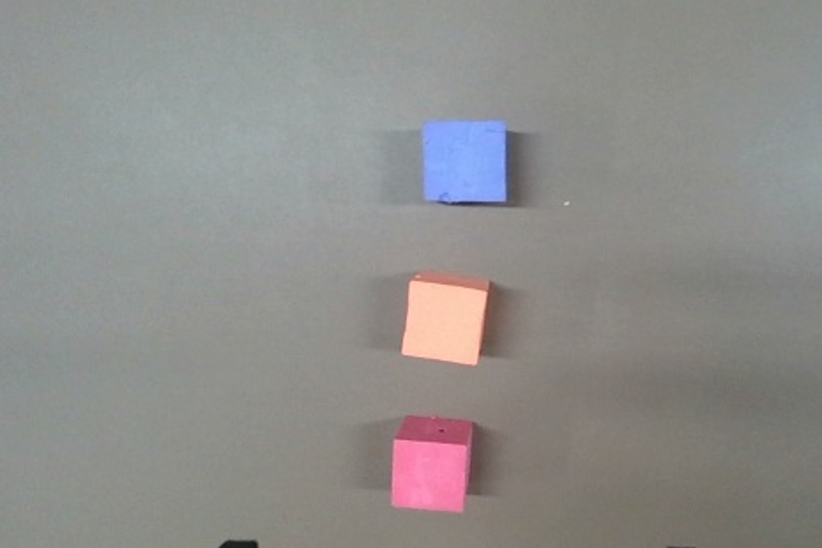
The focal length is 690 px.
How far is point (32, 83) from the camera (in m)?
0.564
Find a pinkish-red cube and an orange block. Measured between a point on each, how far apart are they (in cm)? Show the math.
Pinkish-red cube: pixel (433, 464), depth ≈ 55.6 cm
Orange block: pixel (448, 317), depth ≈ 53.0 cm
Gap in the image plane ≈ 11.9 cm
Depth gap = 55.6 − 53.0 = 2.6 cm
Distance = √(gap in the image plane² + depth gap²) = √(11.9² + 2.6²) = 12.2 cm
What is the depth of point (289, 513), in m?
0.629
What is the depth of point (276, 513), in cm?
63.0
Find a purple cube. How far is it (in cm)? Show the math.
Location: (467, 161)
Opposite edges: (421, 162), (508, 162)
Size in the image = 508 − 421 = 87 px
Physical size ≈ 6.5 cm
Distance = focal length × physical size ÷ size in the image = 690 × 6.5 ÷ 87 = 51.6 cm
